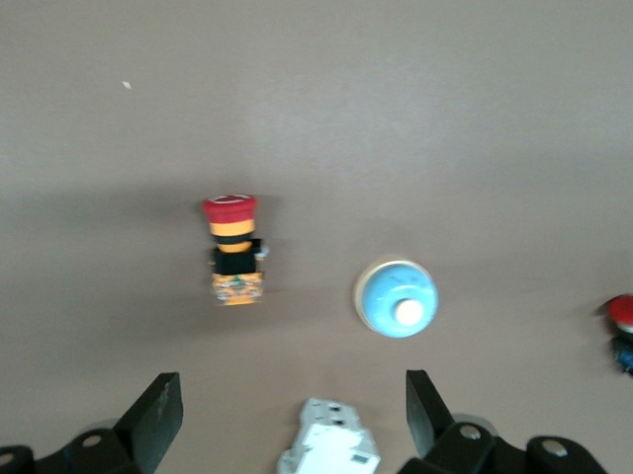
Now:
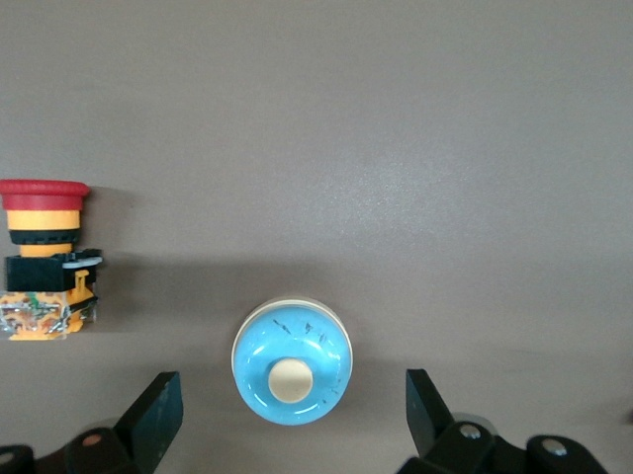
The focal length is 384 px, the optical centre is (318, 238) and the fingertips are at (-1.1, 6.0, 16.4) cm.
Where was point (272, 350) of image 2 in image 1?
[393, 296]
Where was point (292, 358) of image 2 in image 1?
[407, 299]
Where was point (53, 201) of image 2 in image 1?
[242, 215]
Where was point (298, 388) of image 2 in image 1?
[413, 315]
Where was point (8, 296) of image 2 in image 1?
[222, 278]
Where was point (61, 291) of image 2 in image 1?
[255, 272]
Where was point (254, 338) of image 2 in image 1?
[379, 290]
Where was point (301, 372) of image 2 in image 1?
[415, 306]
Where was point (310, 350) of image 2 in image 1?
[416, 292]
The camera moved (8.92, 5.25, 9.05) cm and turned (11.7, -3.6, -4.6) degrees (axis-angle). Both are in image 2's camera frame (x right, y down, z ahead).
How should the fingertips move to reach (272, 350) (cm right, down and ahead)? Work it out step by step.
Same point in image 1: (393, 296)
Lens distortion: small
With the camera's turn undone = (393, 296) rotated by (-11.7, 3.6, 4.6) degrees = (415, 389)
Disparity in x = 415 - 272 = 143 px
Pixels from centre = 415 - 318 = 97 px
Depth = (focal length * move right - pixels from centre * move ahead) / disparity = (384 * 8.92 - 97 * 9.05) / 143 = (3425.28 - 877.85) / 143 = 2547.43 / 143 = 17.8 cm
Right of the camera = (x - centre x) * depth / focal length = (272 - 318) * 17.8 / 384 = -2.1 cm
Down from the camera = (y - centre y) * depth / focal length = (350 - 238) * 17.8 / 384 = 5.2 cm
Offset = (right, down, depth) - fingertips = (-2.1, 5.2, 17.8) - (-1.1, 6.0, 16.4) = (-1.0, -0.8, 1.4) cm
Between the fingers? no
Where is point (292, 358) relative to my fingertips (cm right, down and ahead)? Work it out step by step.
Same point in image 1: (407, 299)
Lens distortion: small
With the camera's turn undone = (407, 299) rotated by (-11.7, 3.6, 4.6) degrees = (430, 394)
Disparity in x = 430 - 292 = 138 px
Pixels from centre = 430 - 318 = 112 px
Depth = (focal length * move right - pixels from centre * move ahead) / disparity = (384 * 8.92 - 112 * 9.05) / 138 = (3425.28 - 1013.6) / 138 = 2411.68 / 138 = 17.5 cm
Right of the camera = (x - centre x) * depth / focal length = (292 - 318) * 17.5 / 384 = -1.2 cm
Down from the camera = (y - centre y) * depth / focal length = (358 - 238) * 17.5 / 384 = 5.5 cm
Offset = (right, down, depth) - fingertips = (-1.2, 5.5, 17.5) - (-1.1, 6.0, 16.4) = (-0.1, -0.5, 1.1) cm
Between the fingers? maybe
